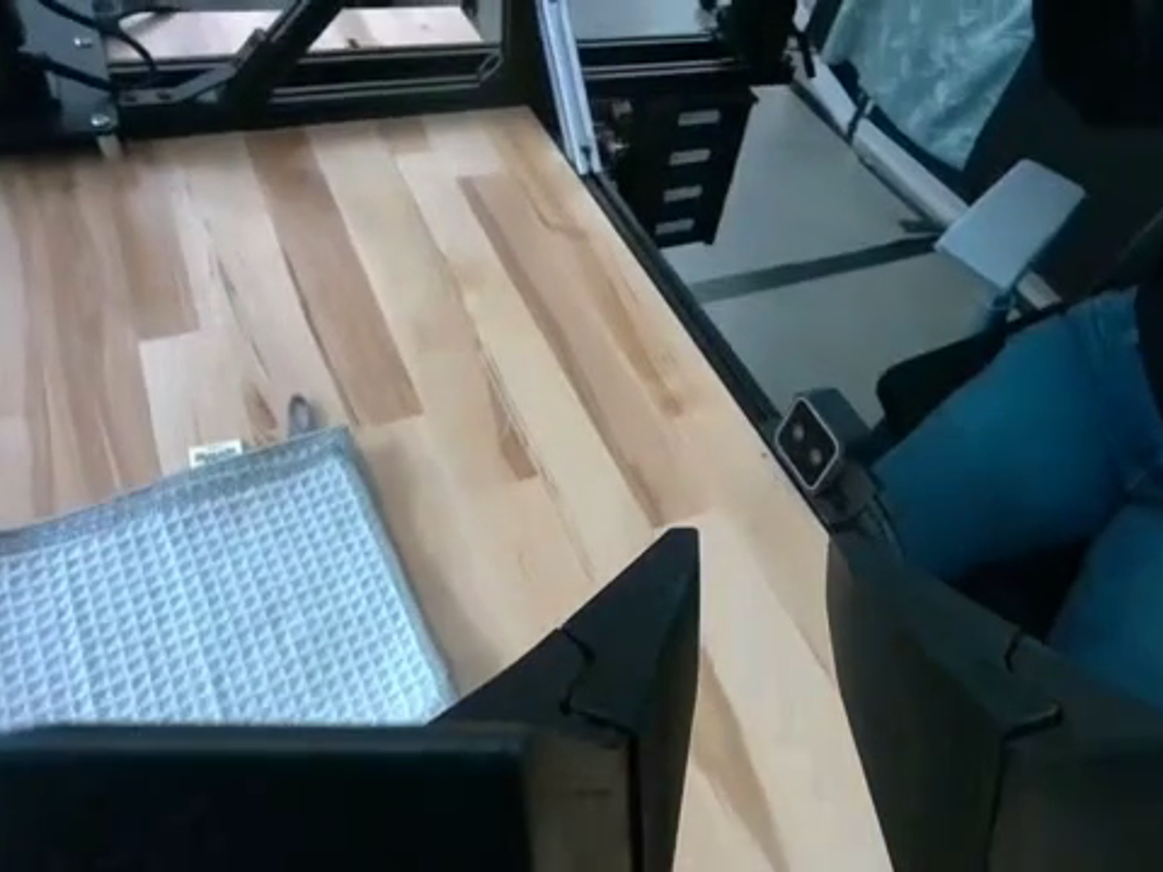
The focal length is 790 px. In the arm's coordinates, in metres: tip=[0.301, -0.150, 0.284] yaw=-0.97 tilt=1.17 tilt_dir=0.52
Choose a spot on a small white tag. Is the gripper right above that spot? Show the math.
Small white tag: pixel (212, 451)
Where the gripper would land: below the image
Gap right in the image ≈ -0.238 m
Gap up in the image ≈ 0.247 m
Image right, in the arm's axes = (cos(yaw), sin(yaw)) = (cos(-0.97), sin(-0.97)) = (0.565, -0.825)
Image up, in the arm's axes = (-sin(yaw), cos(yaw)) = (0.825, 0.565)
Move = gap right × image right + gap up × image up = -0.238 × (0.565, -0.825) + 0.247 × (0.825, 0.565) = (0.069, 0.336) m
New position = tip + move = (0.301, -0.150) + (0.069, 0.336) = (0.370, 0.186) m
Length of the move = √(0.069² + 0.336²) = 0.343 m
Lined up (within 0.02 m)? 0.343 ≥ 0.02, so no
